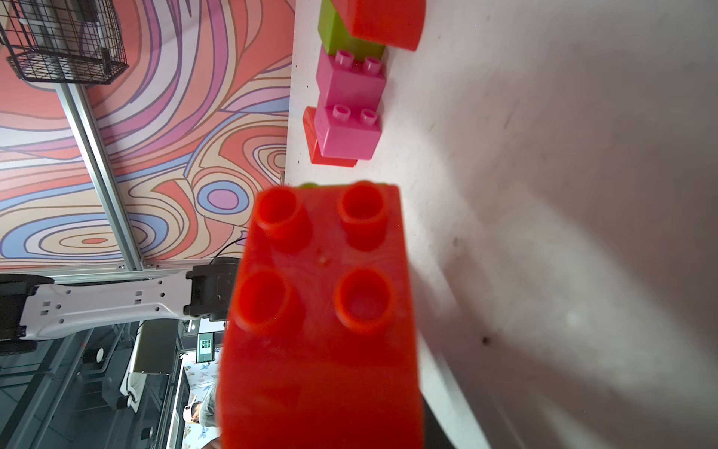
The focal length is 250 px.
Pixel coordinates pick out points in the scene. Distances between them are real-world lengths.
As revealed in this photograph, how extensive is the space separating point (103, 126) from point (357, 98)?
0.62m

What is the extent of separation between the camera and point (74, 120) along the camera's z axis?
46.0 cm

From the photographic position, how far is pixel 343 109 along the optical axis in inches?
5.67

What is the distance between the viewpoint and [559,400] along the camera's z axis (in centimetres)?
6.2

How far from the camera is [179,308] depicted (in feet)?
1.21

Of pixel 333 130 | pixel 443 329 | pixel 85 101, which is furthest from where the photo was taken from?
pixel 85 101

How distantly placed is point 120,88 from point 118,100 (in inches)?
0.88

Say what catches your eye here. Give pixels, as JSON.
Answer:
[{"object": "blurred red studded brick", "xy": [322, 311]}]

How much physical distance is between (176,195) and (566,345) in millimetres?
738

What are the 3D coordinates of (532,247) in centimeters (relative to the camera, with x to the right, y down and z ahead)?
(4.9, 0.6, 6.7)

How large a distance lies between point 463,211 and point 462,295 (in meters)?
0.03

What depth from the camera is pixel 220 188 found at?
0.64 metres

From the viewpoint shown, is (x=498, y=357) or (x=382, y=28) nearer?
(x=498, y=357)

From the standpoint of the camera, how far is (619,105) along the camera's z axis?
5.0 centimetres

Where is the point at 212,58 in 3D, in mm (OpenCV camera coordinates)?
(-263, -300, 489)

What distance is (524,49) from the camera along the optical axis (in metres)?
0.07

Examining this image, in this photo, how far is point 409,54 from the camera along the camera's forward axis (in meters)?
0.12
